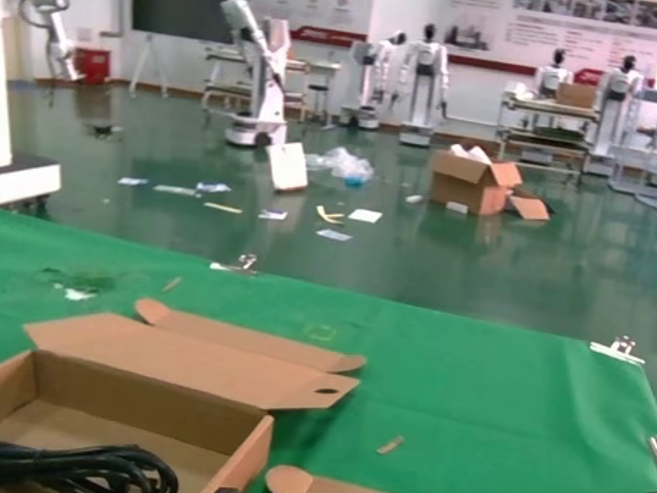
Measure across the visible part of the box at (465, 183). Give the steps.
Actual size ≈ 61.5 cm
Edges: (432, 178), (507, 191)
Size in pixels = √((507 − 432)² + (191 − 178)²) = 76 px
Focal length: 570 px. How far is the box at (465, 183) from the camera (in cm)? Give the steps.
Depth = focal length × actual size / size in pixels = 570 × 61.5 / 76 = 461.2 cm
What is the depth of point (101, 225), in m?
3.213
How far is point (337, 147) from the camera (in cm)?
562.1
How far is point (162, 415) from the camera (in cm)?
51.3
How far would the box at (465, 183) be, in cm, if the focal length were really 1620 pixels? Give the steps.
Depth = focal length × actual size / size in pixels = 1620 × 61.5 / 76 = 1310.9 cm
